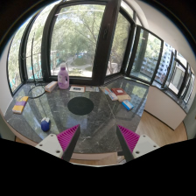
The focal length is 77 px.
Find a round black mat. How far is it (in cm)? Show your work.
Location: (79, 106)
Edge pixels: (67, 106), (93, 106)
Span in pixels = 93 - 67 = 26 px
Actual span: about 21.2 cm
Depth = focal length * actual span / span in pixels = 77 * 21.2 / 26 = 62.8 cm
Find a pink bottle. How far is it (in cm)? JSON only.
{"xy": [63, 77], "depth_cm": 68.6}
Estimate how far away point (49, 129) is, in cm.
39.2
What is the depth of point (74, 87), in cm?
82.5
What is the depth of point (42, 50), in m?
0.524
